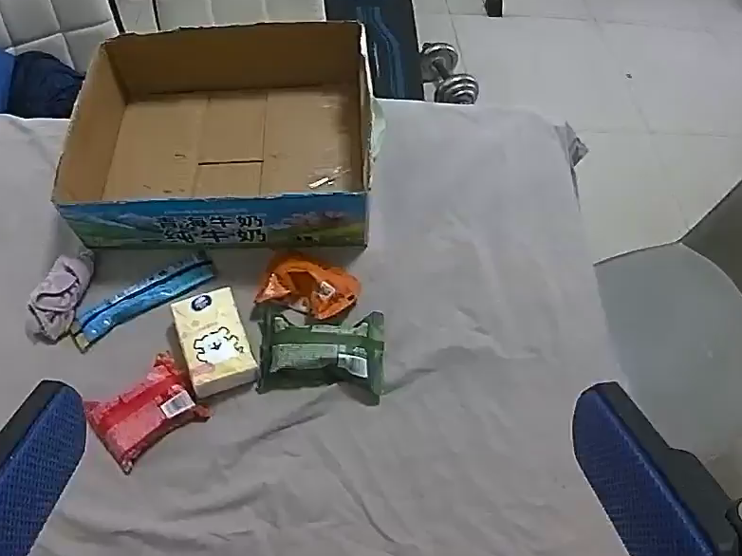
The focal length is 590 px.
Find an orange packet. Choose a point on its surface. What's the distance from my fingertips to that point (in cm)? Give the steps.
Where the fingertips would meet: at (337, 375), depth ≈ 12.9 cm
Orange packet: at (306, 289), depth ≈ 58.1 cm
Ahead = object depth − fingertip depth = 58.1 − 12.9 = 45.2 cm
Right of the fingertips ≈ -2.6 cm
Down from the fingertips ≈ 3.9 cm
Straight-line distance = √(ahead² + right² + down²) = √(45.2² + (-2.6)² + 3.9²) = 45.4 cm
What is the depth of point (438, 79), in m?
1.712
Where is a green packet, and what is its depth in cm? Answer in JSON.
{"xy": [324, 351], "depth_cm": 53.1}
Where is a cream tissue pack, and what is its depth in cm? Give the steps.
Location: (216, 342)
Opposite edges: (182, 352), (245, 331)
Span in the image = √((245 − 182)² + (352 − 331)²) = 66 px
Physical span ≈ 6.3 cm
Distance = focal length × physical span / span in the image = 590 × 6.3 / 66 = 56.3 cm
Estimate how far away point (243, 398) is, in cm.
53.5
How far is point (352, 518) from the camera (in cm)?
46.6
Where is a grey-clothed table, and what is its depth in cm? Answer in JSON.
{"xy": [334, 475], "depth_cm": 49.0}
